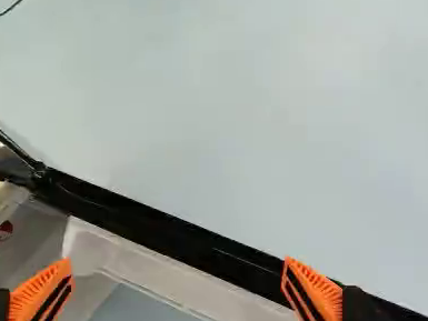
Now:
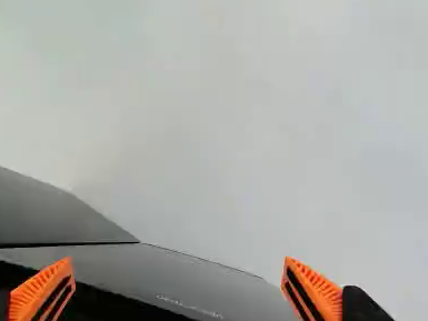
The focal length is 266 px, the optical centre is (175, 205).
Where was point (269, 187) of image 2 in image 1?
[281, 207]
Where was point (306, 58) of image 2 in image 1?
[322, 97]
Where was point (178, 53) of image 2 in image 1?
[207, 80]
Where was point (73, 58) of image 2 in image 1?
[111, 73]
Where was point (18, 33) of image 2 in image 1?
[64, 47]
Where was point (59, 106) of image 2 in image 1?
[92, 112]
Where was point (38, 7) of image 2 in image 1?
[86, 27]
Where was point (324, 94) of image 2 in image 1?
[337, 130]
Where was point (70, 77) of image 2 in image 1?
[106, 89]
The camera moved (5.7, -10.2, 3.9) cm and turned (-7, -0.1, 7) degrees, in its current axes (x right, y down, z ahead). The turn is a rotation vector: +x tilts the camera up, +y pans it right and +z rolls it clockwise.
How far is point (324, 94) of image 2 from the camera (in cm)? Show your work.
In image 1: (337, 130)
Lens distortion: small
Corrected for the turn = (337, 130) rotated by (7, 0.1, -7) degrees = (333, 73)
Disparity in y = 73 - 94 = -21 px
Pixels from centre = 73 - 205 = -132 px
Depth = (focal length * move down - pixels from centre * move ahead) / disparity = (266 * (-10.2) - (-132) * 3.9) / (-21) = (-2713.2 - (-514.8)) / (-21) = -2198.4 / (-21) = 104.7 cm
